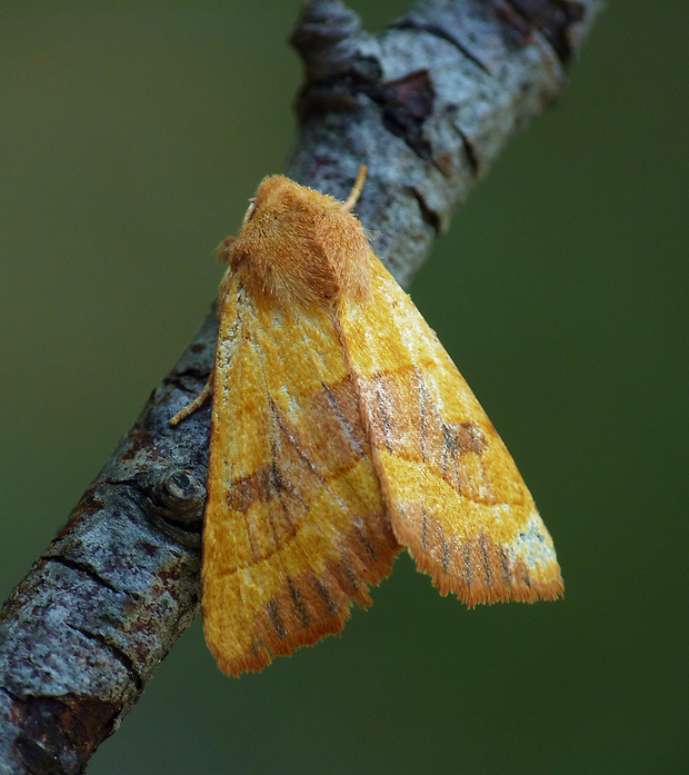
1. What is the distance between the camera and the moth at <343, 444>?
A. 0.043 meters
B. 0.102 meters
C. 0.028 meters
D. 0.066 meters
A
